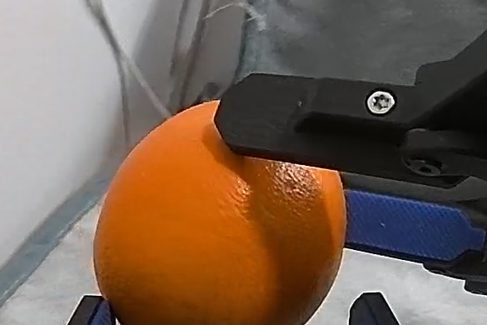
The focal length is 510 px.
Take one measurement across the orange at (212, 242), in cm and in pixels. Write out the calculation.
Real size ≈ 5.8 cm
Edge pixels: (110, 183), (319, 305)
Size in the image = √((319 − 110)² + (305 − 183)²) = 242 px
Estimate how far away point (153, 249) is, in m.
0.111
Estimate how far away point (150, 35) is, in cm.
31.5
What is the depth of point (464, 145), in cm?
8.2
